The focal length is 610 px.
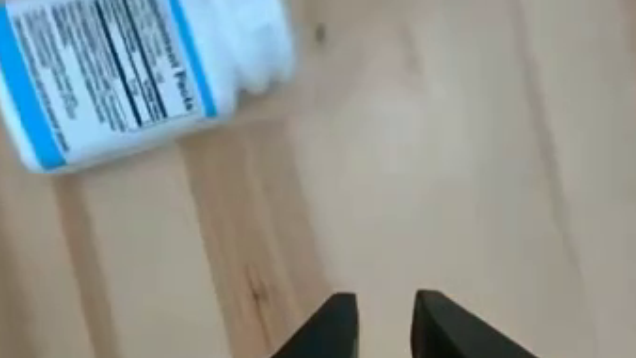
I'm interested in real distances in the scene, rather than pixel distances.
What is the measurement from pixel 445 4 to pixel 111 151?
0.12m

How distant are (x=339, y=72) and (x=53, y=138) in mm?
91

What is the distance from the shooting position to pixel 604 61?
0.730 feet

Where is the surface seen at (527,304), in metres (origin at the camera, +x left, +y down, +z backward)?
(-0.075, 0.045, -0.214)

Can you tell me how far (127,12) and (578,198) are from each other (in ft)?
0.53

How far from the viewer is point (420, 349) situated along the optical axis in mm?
94

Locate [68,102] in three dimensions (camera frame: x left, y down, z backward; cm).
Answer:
(6.4, -2.0, -16.0)

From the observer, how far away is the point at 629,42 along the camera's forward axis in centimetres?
22.4

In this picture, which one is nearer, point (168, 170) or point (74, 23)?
point (74, 23)

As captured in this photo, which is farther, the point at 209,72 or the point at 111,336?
the point at 111,336

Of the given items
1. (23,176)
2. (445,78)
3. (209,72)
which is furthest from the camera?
(445,78)

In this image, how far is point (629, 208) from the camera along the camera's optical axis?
0.728 ft

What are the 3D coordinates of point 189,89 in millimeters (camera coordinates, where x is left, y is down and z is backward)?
(33, -23, -161)

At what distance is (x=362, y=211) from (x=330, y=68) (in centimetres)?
4.9

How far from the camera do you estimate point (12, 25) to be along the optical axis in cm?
16.0

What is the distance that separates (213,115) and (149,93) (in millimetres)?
18

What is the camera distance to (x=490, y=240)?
0.21 metres

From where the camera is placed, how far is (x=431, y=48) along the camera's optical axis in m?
0.21

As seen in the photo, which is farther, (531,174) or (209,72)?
(531,174)

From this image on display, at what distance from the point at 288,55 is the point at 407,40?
55 millimetres

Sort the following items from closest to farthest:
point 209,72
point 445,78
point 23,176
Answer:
point 209,72, point 23,176, point 445,78

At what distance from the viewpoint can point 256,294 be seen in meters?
0.20

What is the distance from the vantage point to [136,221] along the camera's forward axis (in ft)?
0.63
